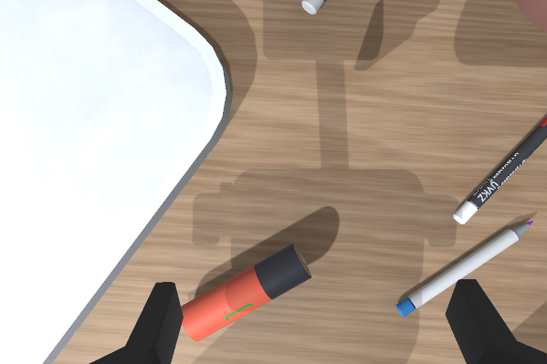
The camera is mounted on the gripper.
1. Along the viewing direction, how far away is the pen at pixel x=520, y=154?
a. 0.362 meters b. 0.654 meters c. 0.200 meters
c.
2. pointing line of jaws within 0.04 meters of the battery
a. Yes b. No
b.
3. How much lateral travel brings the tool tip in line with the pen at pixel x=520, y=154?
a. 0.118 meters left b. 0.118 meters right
b.
